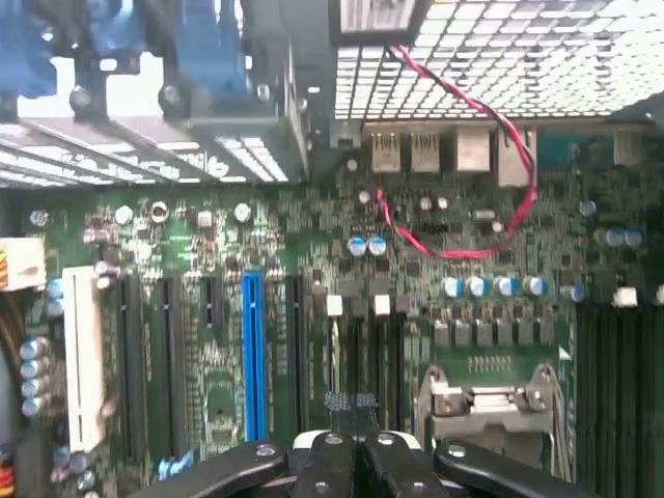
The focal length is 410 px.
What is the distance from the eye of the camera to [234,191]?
201 millimetres

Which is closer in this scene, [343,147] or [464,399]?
[343,147]

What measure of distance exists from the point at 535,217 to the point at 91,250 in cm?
22.1

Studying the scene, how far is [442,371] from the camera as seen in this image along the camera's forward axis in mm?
204

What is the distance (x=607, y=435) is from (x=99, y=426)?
251 millimetres

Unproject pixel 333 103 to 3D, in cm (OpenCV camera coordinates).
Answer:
(0.1, -5.2, 14.1)

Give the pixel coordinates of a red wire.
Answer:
[465,253]

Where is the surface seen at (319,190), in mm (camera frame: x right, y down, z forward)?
(-6, -31, 202)

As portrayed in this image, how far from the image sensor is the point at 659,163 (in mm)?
202

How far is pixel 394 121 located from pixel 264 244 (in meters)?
0.085

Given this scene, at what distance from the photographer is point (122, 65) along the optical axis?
0.089 meters

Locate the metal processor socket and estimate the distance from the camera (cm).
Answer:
[488,399], 20.0 cm

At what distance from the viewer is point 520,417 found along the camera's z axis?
0.198m

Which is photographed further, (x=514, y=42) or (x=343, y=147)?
(x=343, y=147)

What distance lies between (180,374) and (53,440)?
0.235 feet

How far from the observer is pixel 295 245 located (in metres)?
0.202

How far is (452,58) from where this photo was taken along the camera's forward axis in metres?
0.102

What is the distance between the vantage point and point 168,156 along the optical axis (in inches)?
5.28

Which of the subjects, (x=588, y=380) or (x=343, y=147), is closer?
(x=343, y=147)
